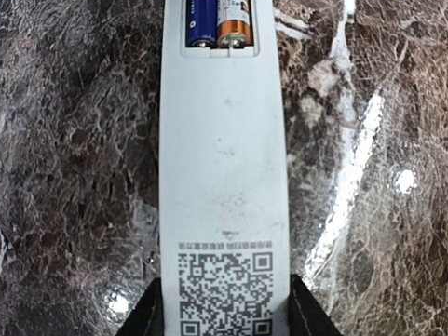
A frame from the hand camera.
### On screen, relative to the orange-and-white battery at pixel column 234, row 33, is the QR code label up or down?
Down

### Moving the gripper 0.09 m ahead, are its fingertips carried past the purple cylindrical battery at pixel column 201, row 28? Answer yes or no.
Yes

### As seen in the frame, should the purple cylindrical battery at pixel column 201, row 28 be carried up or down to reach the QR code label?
Down

